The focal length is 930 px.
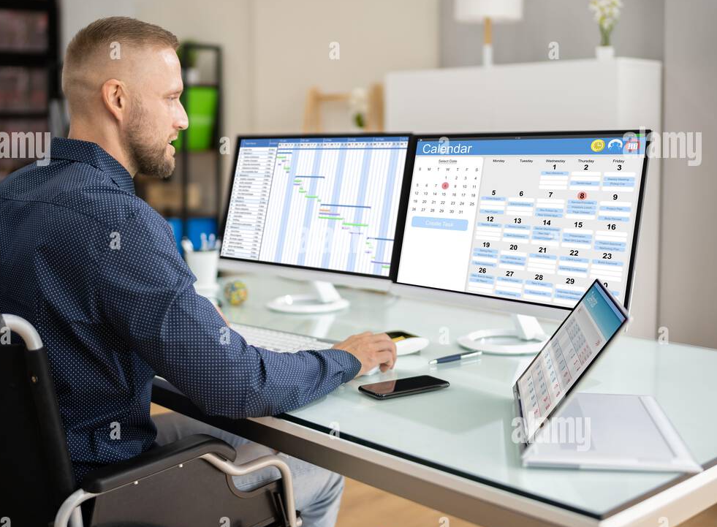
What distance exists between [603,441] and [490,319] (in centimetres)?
96

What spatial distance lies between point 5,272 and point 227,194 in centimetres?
111

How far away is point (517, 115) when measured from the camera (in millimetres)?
4086

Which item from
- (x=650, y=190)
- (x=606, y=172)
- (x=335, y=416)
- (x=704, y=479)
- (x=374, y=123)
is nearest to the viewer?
(x=704, y=479)

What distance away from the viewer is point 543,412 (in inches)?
55.4

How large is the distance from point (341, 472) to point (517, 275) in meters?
0.69

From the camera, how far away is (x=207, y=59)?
701cm

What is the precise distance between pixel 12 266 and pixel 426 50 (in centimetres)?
390

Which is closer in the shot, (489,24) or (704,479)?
(704,479)

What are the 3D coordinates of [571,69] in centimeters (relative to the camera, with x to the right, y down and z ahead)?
(88, -80, 387)

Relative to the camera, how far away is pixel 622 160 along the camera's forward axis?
6.18 ft

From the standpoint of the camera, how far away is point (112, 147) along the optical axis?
1.72 m

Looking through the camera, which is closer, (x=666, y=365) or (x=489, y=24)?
(x=666, y=365)

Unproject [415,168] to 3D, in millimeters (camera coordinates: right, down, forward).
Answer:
(135, -225, 2204)

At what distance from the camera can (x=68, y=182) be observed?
1581 millimetres

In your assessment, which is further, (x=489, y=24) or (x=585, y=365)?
(x=489, y=24)

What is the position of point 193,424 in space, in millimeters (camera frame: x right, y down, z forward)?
(-370, 360, 2059)

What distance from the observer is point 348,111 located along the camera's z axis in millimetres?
5838

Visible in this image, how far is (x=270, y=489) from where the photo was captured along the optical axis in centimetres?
173

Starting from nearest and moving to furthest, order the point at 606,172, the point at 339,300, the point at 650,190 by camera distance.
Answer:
the point at 606,172 < the point at 339,300 < the point at 650,190

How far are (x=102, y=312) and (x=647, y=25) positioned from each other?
10.9 feet

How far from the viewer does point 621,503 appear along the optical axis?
121cm

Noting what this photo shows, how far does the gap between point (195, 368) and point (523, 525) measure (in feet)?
1.85
